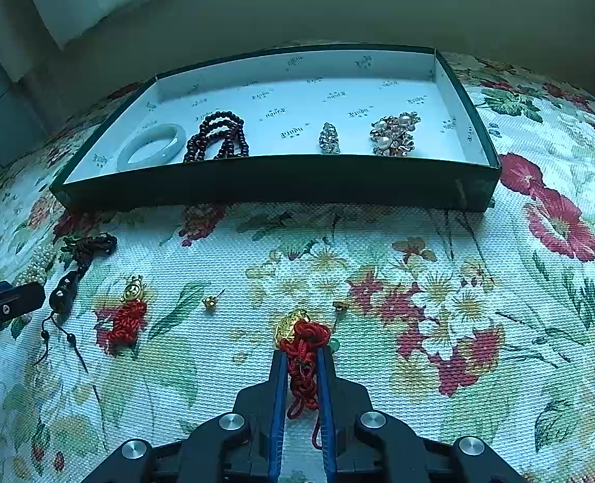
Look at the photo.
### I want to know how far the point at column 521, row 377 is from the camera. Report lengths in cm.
Roughly 10.8cm from the viewpoint.

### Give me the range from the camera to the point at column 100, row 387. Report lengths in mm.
Around 135mm.

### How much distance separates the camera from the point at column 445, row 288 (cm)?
Roughly 14.3cm.

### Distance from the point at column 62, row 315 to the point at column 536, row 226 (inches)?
About 12.4in, straight-line.

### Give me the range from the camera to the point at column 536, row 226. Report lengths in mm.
Looks like 157mm.

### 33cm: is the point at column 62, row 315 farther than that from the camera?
No.

